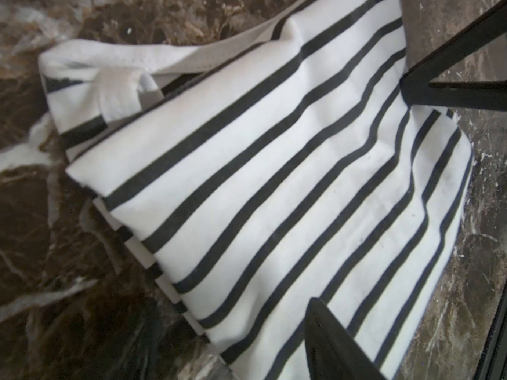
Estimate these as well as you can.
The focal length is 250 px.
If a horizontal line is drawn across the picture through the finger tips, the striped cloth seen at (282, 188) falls above it.
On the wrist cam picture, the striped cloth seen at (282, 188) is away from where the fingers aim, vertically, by 3 cm up.
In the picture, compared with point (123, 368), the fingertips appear higher.
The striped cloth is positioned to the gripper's right.
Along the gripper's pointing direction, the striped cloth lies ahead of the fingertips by 4 cm.
